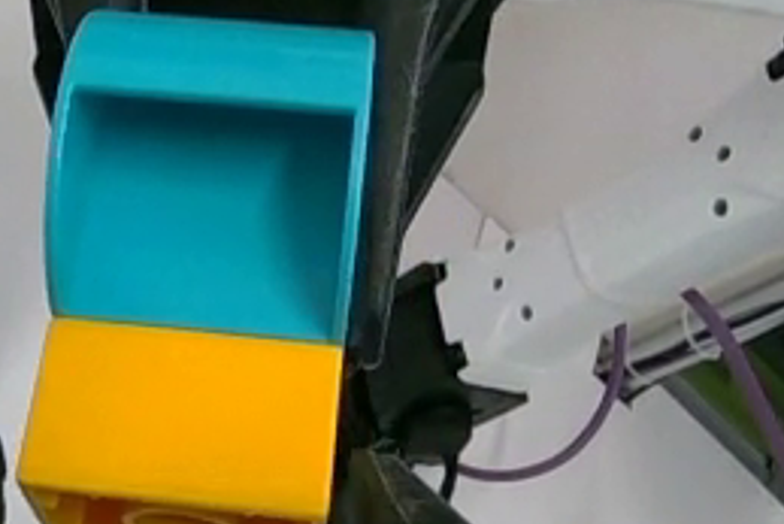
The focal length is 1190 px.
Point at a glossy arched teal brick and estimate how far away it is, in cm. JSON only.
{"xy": [210, 180], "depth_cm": 12.8}
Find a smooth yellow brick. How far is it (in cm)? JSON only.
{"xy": [177, 464], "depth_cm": 12.1}
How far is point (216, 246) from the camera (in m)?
0.13
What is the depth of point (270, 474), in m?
0.12
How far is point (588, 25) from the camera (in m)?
0.79
